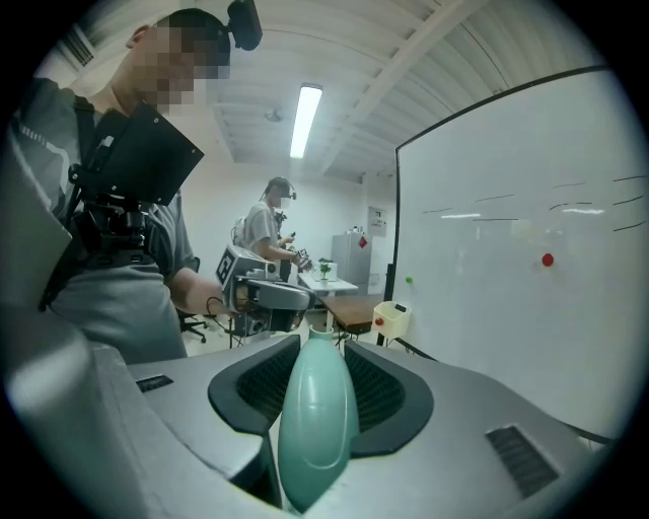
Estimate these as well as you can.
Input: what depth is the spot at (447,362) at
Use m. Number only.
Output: 0.44
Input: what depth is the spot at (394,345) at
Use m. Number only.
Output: 2.20
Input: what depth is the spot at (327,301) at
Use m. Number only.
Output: 1.67
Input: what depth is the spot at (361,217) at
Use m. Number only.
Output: 3.94
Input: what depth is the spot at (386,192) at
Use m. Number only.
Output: 3.92
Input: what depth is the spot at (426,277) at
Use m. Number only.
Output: 0.61
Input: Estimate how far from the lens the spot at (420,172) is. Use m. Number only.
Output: 0.63
